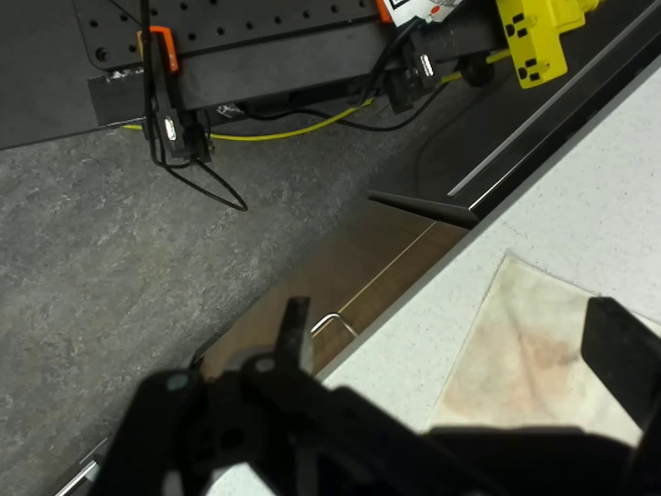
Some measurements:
- the surface at (375, 135) → the surface at (478, 245) length (mm): 922
- foreground pick, the surface at (180, 244) vs the cloth seen at (525, 357): cloth seen at (525, 357)
- proximity winner the surface at (575, 302) vs the surface at (375, 135): surface at (575, 302)
- the surface at (390, 378) depth estimate (mm): 491
- the surface at (412, 329) distance from lens (mm): 485
- real distance the surface at (412, 329) to the cloth seen at (525, 357) (mm): 120
